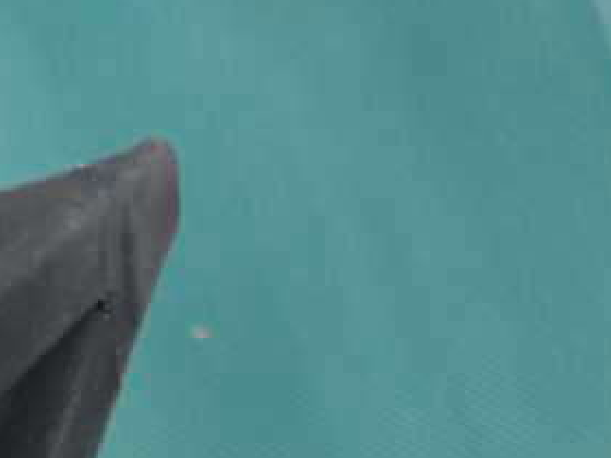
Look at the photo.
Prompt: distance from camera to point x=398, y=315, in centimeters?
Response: approx. 24 cm

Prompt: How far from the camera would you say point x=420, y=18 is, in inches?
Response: approx. 10 in

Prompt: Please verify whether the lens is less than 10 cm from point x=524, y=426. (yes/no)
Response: no

